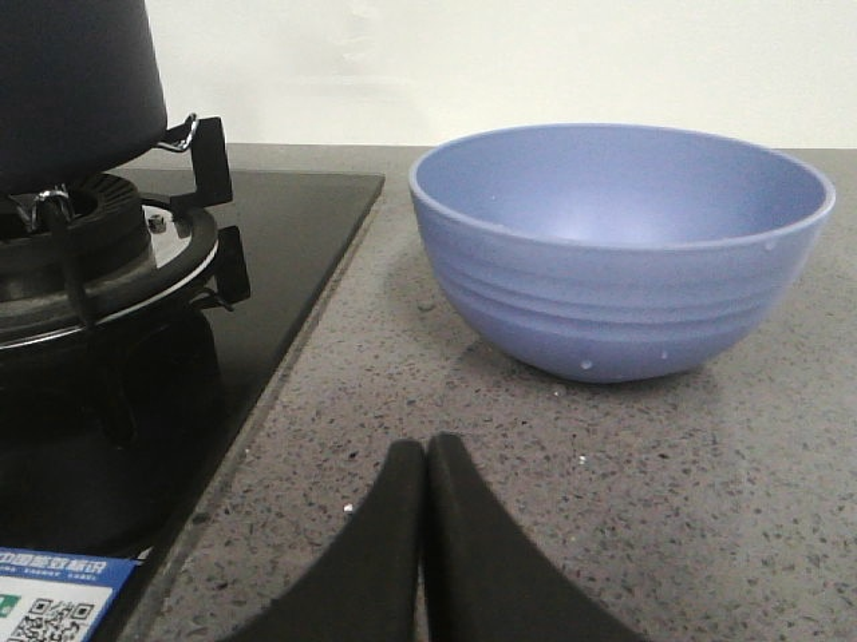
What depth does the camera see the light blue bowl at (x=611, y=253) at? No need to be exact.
Approx. 18 centimeters
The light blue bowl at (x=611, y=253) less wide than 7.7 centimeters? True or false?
False
